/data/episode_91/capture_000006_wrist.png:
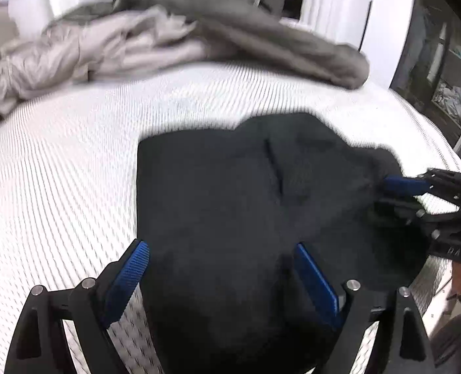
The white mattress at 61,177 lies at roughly 214 mm from the camera.
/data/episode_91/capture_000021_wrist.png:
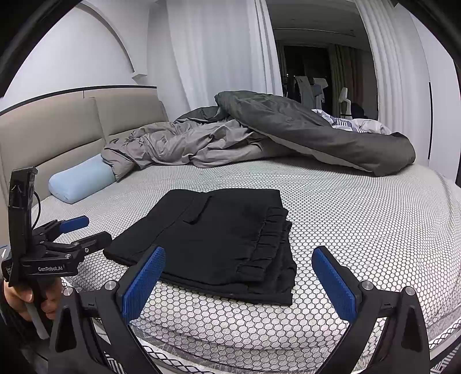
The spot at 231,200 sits 394 mm from the camera.
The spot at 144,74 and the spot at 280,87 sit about 1592 mm from each other.
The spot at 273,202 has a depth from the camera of 382 mm.
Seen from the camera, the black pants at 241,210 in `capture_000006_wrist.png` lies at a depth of 178 mm.
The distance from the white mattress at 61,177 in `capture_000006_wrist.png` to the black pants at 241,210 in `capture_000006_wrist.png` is 251 mm.
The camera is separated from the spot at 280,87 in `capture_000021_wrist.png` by 1578 mm.
